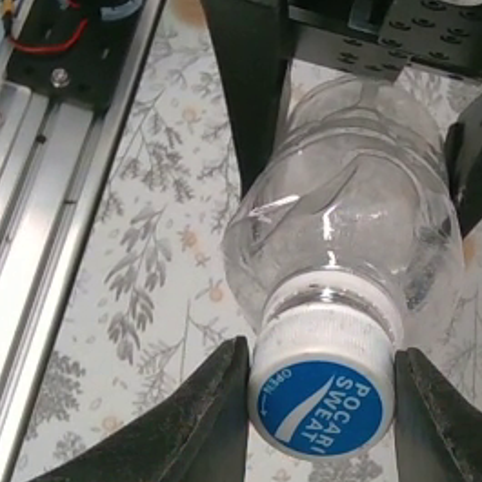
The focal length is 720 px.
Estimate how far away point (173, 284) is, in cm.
47.3
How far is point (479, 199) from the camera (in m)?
0.23
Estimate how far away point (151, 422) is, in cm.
10.0
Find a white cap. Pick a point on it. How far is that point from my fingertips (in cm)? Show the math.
Where the fingertips would meet: pixel (322, 362), depth ≈ 14.9 cm
White cap: pixel (321, 391), depth ≈ 13.5 cm
Ahead = object depth − fingertip depth = 13.5 − 14.9 = -1.4 cm
Right of the fingertips ≈ 0.0 cm
Down from the fingertips ≈ 0.4 cm
Straight-line distance = √(ahead² + right² + down²) = √((-1.4)² + 0.0² + 0.4²) = 1.5 cm
